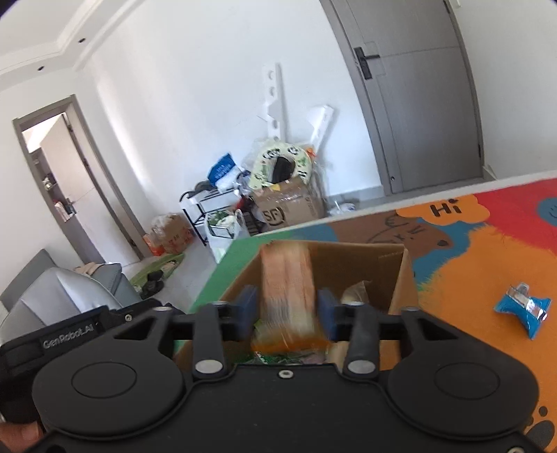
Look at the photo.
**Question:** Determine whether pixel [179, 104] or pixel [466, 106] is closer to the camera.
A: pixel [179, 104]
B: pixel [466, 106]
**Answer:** B

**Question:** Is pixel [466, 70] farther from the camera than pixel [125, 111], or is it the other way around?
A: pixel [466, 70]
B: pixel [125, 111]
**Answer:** B

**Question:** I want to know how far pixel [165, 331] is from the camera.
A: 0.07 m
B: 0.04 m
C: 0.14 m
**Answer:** A

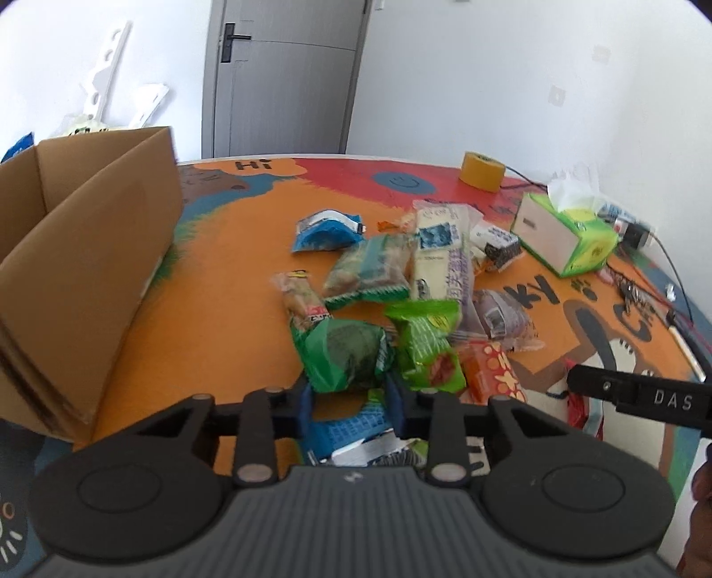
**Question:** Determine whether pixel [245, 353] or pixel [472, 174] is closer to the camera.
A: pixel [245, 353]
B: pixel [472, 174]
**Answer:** A

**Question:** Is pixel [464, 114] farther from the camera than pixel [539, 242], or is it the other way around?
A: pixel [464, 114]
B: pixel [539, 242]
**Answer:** A

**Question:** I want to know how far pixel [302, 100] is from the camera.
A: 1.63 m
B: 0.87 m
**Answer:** A

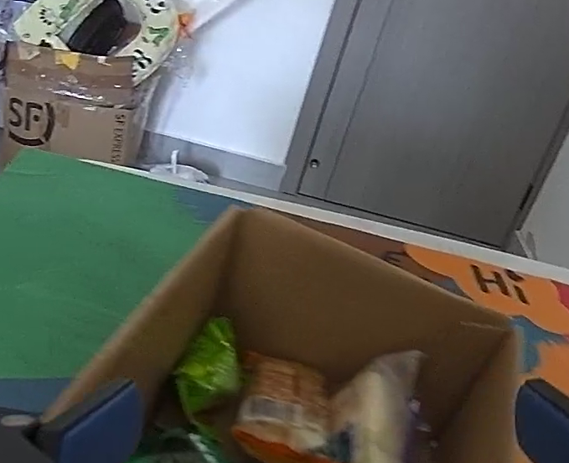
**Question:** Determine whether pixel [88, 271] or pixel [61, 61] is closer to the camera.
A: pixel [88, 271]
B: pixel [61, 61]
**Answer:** A

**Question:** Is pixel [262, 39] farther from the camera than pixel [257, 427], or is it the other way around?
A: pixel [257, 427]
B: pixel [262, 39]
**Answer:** B

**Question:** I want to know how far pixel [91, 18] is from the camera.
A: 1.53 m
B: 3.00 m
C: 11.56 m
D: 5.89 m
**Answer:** A

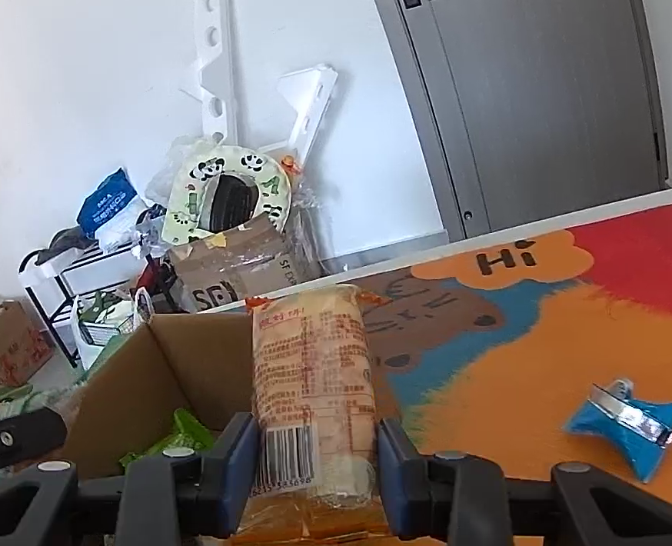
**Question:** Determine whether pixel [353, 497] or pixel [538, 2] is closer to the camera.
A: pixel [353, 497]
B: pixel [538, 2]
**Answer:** A

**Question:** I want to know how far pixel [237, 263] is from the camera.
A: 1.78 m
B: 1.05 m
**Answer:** A

